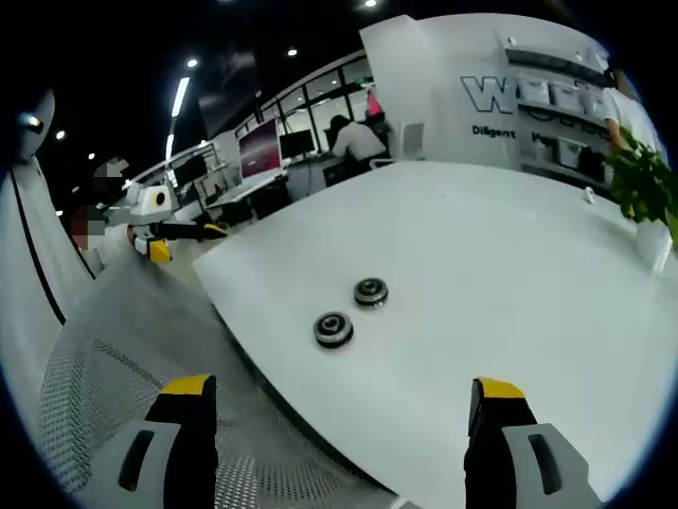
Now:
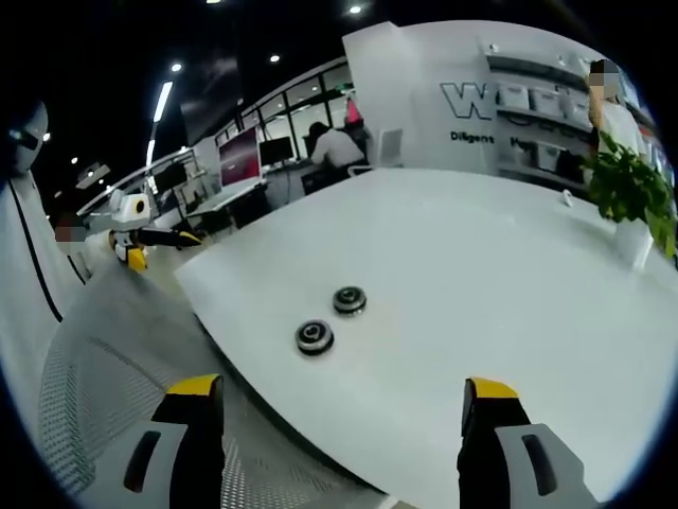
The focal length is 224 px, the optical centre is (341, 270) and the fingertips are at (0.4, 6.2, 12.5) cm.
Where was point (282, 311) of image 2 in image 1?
[301, 303]
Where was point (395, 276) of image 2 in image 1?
[417, 268]
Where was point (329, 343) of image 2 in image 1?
[348, 335]
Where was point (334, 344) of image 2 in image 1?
[353, 336]
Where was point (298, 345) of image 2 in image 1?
[316, 337]
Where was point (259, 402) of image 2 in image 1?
[273, 394]
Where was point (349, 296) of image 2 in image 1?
[370, 288]
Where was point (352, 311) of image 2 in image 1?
[373, 303]
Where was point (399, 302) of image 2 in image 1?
[421, 295]
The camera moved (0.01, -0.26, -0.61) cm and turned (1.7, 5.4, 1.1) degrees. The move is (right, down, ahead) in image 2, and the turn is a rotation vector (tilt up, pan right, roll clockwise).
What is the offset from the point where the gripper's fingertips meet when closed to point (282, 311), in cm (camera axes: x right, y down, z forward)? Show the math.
In image 1: (301, 303)
Lens distortion: small
With the camera's turn undone = (301, 303) rotated by (-1.7, -5.4, -1.1) degrees = (279, 312)
Shift in x = 279 − 282 = -3 px, too small to triangulate
Depth by eye ≈ 31.0 cm
Right of the camera ≈ -8.5 cm
Down from the camera ≈ 5.8 cm
From the fingertips = (right, down, depth) − fingertips = (-8.5, 5.8, 31.0) − (0.4, 6.2, 12.5) = (-8.9, -0.4, 18.5) cm
Would closing now pinch that exact spot? no
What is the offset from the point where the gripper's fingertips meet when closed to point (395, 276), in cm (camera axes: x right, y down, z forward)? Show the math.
In image 1: (417, 268)
Lens distortion: small
With the camera's turn undone = (417, 268) rotated by (-1.7, -5.4, -1.1) degrees = (394, 273)
Shift in y = 273 − 276 = -3 px, too small to triangulate
Depth by eye ≈ 33.3 cm
Right of the camera ≈ 8.2 cm
Down from the camera ≈ 0.8 cm
From the fingertips = (right, down, depth) − fingertips = (8.2, 0.8, 33.3) − (0.4, 6.2, 12.5) = (7.8, -5.4, 20.8) cm
Would closing now pinch that exact spot? no
